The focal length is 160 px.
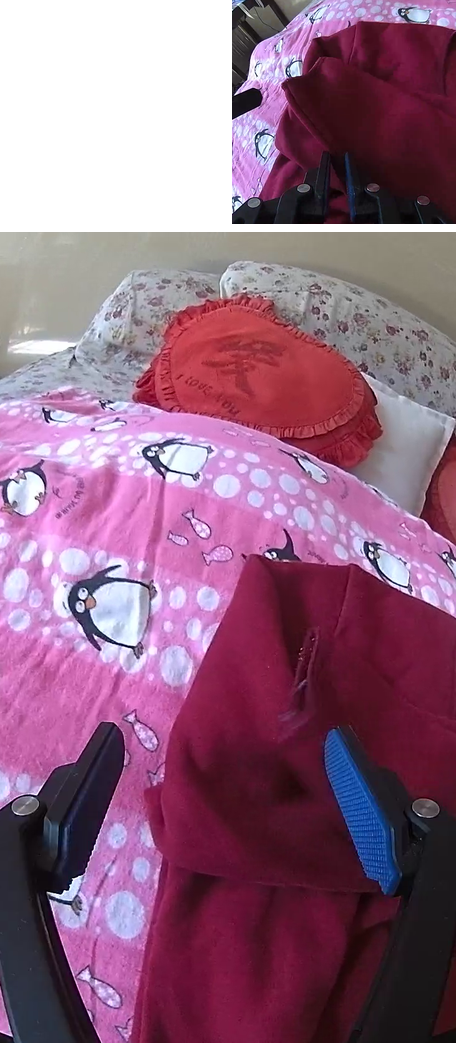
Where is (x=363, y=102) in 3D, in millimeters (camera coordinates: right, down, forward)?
(17, -8, 147)

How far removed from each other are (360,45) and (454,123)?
13.8cm

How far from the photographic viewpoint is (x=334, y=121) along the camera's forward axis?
14.2cm

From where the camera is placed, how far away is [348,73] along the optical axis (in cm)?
16.2

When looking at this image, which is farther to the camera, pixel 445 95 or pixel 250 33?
pixel 250 33

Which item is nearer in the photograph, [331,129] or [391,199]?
[391,199]

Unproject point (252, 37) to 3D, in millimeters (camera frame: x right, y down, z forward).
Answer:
(-1331, -1113, 1923)

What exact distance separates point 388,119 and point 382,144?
0.84 inches

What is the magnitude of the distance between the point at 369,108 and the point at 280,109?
0.181 metres

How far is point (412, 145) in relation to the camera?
4.66 inches

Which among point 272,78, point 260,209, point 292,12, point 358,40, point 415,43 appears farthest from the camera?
point 292,12

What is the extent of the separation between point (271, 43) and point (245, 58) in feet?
7.003

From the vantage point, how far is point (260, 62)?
1.274ft

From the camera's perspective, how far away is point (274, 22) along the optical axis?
1.562 metres

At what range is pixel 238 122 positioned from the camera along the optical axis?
0.292 meters

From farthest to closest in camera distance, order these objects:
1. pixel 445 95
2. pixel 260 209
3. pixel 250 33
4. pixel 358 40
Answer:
1. pixel 250 33
2. pixel 358 40
3. pixel 445 95
4. pixel 260 209

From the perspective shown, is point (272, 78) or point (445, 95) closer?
point (445, 95)

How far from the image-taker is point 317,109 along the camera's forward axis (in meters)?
0.145

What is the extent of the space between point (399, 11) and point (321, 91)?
0.182m

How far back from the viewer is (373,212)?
0.063 meters

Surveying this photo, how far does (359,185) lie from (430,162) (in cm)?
6.6

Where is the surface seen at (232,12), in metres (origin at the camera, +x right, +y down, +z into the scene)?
(-0.979, -0.909, 0.994)

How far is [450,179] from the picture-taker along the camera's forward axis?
97 millimetres
